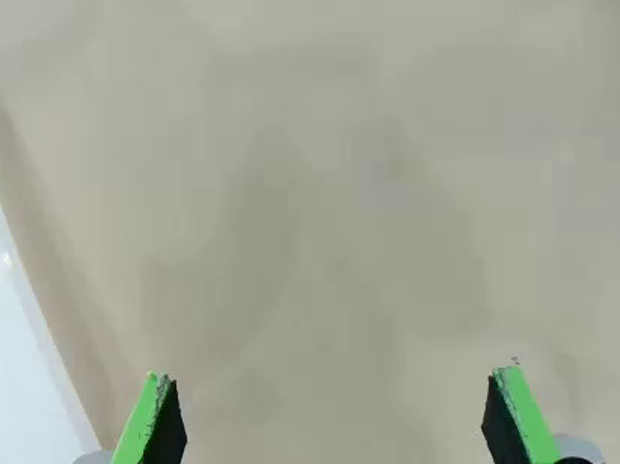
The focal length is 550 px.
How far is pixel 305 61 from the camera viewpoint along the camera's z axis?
0.854ft

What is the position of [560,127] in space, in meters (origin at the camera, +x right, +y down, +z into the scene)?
(0.118, -0.050, 0.237)

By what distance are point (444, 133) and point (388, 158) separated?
2.9cm

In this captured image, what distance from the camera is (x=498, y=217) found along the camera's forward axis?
0.237m

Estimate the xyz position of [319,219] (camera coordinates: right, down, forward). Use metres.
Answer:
(0.004, -0.006, 0.249)

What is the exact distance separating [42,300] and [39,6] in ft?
0.592

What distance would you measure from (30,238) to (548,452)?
0.268 metres

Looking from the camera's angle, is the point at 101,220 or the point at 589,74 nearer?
the point at 589,74

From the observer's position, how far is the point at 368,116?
0.252 metres

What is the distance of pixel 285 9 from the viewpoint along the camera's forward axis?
0.872 feet

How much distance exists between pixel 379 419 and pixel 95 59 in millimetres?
240

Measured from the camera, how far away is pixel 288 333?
0.803 ft

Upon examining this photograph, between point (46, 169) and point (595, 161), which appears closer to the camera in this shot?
point (595, 161)

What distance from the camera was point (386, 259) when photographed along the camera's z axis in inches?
9.54

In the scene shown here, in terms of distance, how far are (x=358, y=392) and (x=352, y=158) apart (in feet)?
0.349

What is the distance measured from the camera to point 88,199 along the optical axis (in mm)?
269

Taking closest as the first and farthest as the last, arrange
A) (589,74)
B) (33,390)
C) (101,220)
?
(33,390) → (589,74) → (101,220)

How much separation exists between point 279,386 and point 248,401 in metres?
0.017

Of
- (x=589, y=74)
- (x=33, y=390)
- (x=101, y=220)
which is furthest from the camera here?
(x=101, y=220)

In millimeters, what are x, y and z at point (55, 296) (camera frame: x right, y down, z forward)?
(-134, 33, 265)

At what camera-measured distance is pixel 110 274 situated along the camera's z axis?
262 millimetres

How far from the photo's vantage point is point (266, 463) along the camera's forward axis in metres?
0.239

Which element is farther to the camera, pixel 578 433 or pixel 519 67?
pixel 519 67
